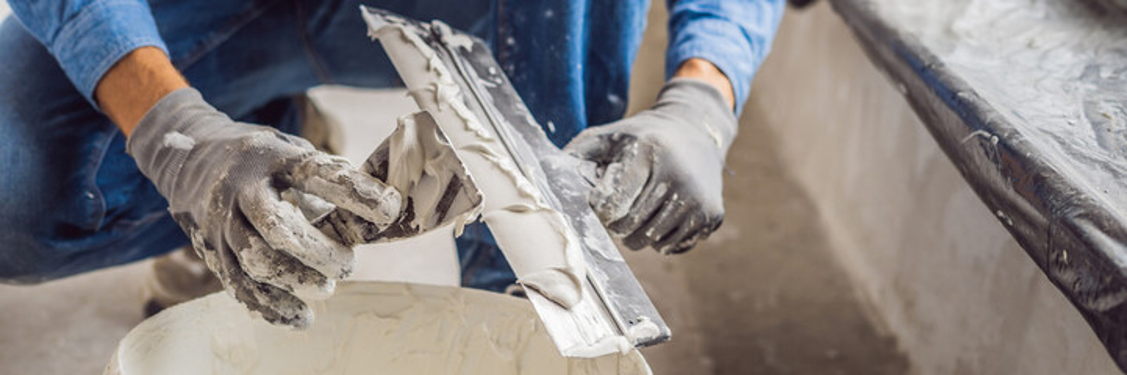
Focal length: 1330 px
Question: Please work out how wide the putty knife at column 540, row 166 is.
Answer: 8.2 cm

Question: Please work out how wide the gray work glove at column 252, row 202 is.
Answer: 11.3 cm

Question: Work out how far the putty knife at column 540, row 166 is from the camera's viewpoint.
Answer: 104.5 cm

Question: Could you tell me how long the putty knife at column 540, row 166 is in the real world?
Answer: 33.8 cm

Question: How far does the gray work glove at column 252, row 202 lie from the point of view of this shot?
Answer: 94.1 cm

